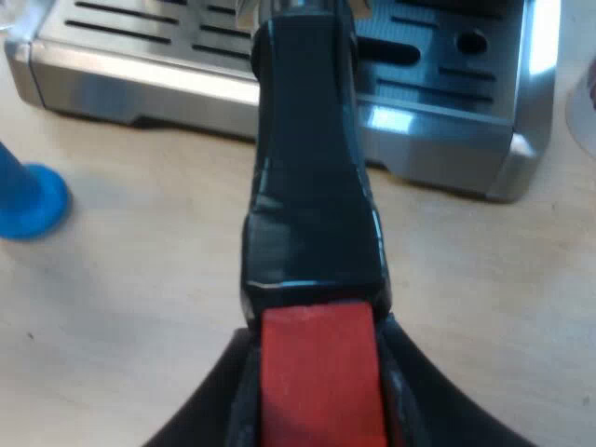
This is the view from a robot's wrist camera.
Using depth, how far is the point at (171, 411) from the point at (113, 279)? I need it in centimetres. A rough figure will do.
8
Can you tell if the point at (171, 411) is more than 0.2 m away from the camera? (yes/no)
yes
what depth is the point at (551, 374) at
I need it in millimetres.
315
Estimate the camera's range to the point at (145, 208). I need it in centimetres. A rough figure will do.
36
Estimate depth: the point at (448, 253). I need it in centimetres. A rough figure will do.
34
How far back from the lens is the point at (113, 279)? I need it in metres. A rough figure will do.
0.34
